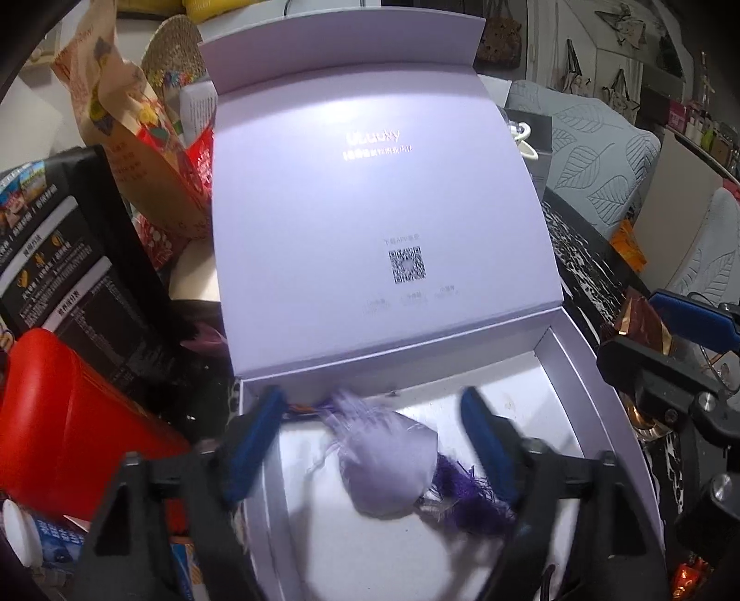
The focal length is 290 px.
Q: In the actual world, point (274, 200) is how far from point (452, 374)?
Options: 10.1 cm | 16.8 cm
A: 16.8 cm
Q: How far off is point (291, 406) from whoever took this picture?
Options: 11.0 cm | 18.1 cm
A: 18.1 cm
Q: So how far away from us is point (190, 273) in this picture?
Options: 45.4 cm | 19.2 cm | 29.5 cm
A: 19.2 cm
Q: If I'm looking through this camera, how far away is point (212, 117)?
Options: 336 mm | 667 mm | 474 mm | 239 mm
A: 239 mm
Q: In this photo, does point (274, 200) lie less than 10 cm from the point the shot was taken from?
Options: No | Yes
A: No
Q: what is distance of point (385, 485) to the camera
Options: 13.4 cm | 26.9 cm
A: 13.4 cm
